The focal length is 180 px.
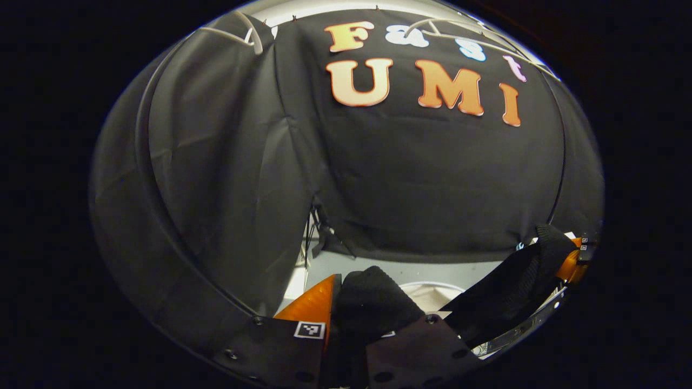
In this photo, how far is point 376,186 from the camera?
2.861ft

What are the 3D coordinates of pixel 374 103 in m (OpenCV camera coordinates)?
(0.132, -0.473, 0.663)

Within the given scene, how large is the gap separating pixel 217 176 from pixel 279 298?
87.7cm

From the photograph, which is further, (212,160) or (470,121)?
(470,121)

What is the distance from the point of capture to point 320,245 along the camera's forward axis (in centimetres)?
110.2

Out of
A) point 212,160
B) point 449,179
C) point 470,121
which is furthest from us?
point 449,179

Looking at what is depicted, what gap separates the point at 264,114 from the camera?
2.089 ft

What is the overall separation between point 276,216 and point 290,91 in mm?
722

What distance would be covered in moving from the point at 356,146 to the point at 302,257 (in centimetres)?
86.2

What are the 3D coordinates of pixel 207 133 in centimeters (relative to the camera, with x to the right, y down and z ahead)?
(-45.9, -23.8, 40.3)

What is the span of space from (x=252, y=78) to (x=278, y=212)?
0.751 meters

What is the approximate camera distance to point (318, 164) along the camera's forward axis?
2.975 ft

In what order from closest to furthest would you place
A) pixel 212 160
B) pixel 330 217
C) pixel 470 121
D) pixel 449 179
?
1. pixel 212 160
2. pixel 470 121
3. pixel 449 179
4. pixel 330 217

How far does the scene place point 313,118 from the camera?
77.7 centimetres

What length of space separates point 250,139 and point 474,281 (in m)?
1.594

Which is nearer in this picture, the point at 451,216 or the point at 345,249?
the point at 451,216

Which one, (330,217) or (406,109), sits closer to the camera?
(406,109)

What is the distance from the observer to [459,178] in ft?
2.410

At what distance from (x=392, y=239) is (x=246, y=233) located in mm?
836

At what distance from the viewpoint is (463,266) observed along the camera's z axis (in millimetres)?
926

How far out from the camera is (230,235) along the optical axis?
22.25 inches

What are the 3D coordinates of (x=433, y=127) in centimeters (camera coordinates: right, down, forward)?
(39.3, -34.9, 64.5)

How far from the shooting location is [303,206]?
0.996 metres
